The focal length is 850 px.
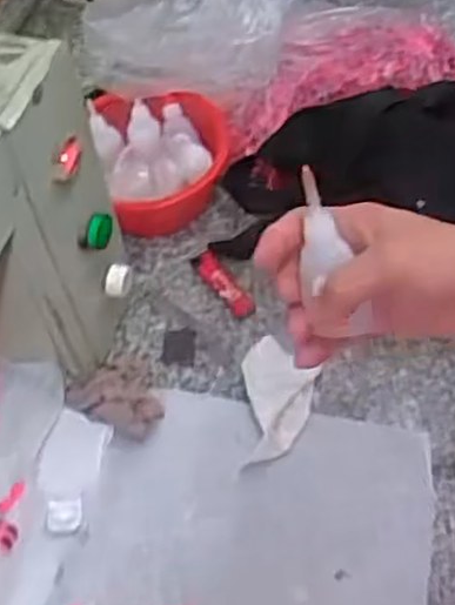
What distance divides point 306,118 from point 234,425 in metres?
0.272

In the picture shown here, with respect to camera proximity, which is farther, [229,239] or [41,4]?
[41,4]

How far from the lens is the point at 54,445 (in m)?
0.673

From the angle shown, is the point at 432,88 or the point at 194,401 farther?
the point at 432,88

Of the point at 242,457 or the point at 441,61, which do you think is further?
the point at 441,61

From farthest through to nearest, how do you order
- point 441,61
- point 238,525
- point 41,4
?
point 41,4, point 441,61, point 238,525

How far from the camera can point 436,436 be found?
26.76 inches

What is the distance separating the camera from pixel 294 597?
0.622 metres

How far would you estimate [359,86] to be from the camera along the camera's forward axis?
2.669 feet

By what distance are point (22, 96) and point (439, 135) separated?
385 millimetres

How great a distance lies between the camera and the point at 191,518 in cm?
65.8

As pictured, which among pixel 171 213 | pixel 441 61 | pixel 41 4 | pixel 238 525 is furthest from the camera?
pixel 41 4

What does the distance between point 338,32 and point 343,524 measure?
464 millimetres

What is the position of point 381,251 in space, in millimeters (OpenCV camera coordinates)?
(71, -23, 392)

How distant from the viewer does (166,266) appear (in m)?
0.783

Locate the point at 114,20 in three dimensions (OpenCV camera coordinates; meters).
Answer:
(-0.103, -0.257, 0.767)

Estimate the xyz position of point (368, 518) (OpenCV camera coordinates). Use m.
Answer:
(0.105, 0.158, 0.647)

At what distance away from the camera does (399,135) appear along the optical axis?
72.7 centimetres

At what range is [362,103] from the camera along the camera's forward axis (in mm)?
762

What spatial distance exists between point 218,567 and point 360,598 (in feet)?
0.337

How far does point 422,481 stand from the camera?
0.661 meters

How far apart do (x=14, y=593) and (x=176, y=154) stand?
1.227ft

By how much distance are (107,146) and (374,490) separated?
38.3 centimetres
